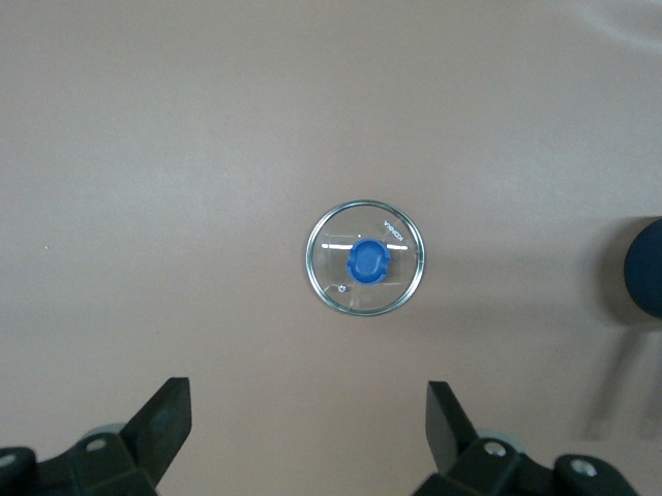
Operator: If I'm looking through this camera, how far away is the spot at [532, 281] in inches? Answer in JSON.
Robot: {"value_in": 23}
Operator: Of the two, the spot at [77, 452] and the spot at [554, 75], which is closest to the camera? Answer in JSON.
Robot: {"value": "spot at [77, 452]"}
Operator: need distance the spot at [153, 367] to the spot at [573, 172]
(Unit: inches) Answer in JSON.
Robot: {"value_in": 27}
